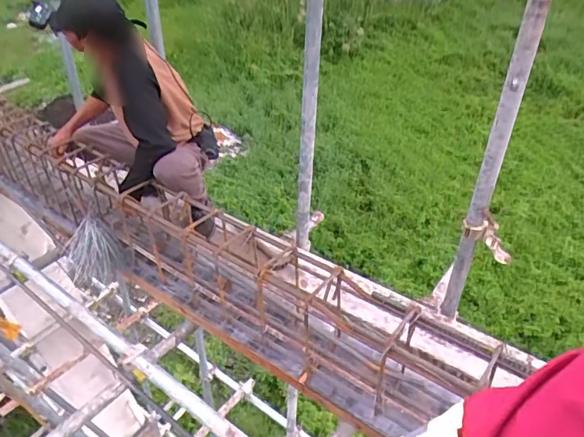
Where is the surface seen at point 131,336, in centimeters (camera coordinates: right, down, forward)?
(-84.2, 62.1, 258.2)

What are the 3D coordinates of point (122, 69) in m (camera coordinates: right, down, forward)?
(-0.456, -0.402, 1.322)

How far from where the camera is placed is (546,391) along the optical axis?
0.200 metres

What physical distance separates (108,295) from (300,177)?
153.1 cm

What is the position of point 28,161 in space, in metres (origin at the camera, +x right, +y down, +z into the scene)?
(-0.875, -0.191, 1.635)

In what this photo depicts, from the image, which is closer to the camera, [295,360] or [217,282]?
[295,360]

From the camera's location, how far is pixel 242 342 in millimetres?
1350

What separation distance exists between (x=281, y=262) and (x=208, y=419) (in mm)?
497

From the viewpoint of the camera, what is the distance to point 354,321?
1399 mm

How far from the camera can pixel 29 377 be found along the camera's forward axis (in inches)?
89.95

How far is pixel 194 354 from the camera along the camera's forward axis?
8.018ft

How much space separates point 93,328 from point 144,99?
64.8 cm

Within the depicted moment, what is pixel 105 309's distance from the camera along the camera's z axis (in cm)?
257.3

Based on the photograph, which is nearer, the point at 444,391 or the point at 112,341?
the point at 444,391

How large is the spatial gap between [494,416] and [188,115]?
4.626ft

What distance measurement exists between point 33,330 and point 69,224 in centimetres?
109.7

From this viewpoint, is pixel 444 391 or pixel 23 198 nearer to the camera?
pixel 444 391

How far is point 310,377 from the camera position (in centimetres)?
124.2

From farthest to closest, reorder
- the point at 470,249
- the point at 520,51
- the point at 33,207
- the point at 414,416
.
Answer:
1. the point at 33,207
2. the point at 470,249
3. the point at 414,416
4. the point at 520,51

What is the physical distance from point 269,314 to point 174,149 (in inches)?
20.63

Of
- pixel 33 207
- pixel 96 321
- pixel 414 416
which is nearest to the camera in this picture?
pixel 414 416

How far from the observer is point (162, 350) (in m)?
1.360

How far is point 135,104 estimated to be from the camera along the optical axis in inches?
54.25
